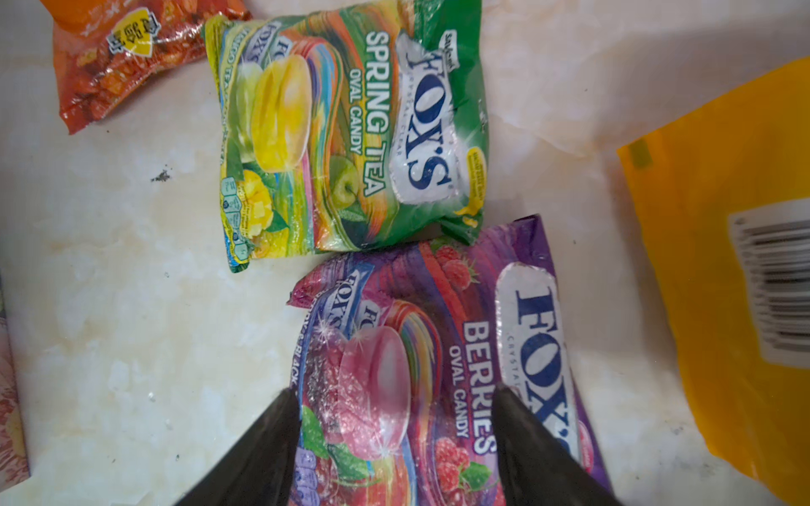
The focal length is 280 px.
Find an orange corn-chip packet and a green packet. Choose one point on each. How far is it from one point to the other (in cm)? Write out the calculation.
Orange corn-chip packet: at (119, 41), depth ≈ 16.7 cm
Green packet: at (355, 139), depth ≈ 12.9 cm
Difference in the image plane ≈ 15.9 cm
Depth difference = 16.7 - 12.9 = 3.8 cm
Distance = √(difference in the image plane² + depth difference²) = √(15.9² + 3.8²) = 16.3 cm
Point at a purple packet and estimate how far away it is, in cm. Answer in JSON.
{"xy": [434, 318], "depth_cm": 12.1}
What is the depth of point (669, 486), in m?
0.134
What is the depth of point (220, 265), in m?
0.172
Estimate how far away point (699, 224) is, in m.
0.109
